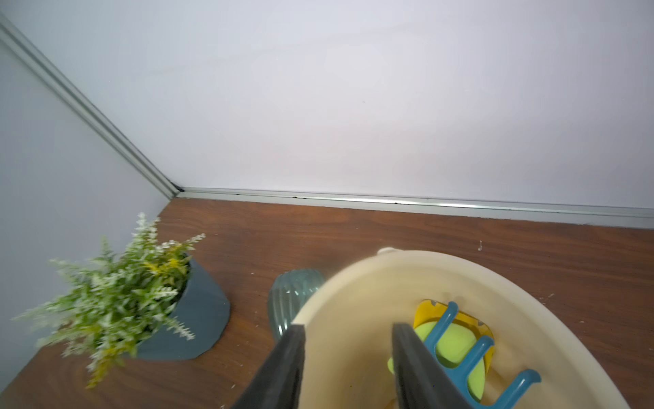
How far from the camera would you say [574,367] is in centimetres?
14.2

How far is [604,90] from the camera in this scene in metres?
0.264

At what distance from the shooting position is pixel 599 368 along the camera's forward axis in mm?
137

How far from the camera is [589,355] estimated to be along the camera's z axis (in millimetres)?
141

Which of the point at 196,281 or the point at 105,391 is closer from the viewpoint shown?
the point at 196,281

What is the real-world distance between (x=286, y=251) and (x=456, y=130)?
14.17 inches

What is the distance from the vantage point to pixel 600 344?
27.7cm

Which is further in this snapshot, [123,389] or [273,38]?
[123,389]

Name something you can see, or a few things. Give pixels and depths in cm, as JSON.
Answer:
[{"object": "lime-green trowel", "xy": [456, 342], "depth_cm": 17.0}, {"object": "yellow scoop", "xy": [426, 311], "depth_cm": 19.8}]

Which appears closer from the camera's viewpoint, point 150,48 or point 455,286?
point 455,286

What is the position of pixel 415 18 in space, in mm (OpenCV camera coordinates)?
(91, -200, 262)

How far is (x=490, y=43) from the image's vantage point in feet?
0.857

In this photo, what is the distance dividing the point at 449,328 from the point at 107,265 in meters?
0.372

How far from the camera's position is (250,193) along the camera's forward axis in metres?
0.585

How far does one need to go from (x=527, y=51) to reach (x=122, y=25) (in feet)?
1.853

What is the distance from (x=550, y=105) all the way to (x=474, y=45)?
0.125m

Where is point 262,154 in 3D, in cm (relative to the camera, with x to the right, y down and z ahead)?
(-15.1, -10.0, 47.6)

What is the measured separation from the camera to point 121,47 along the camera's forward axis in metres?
0.385
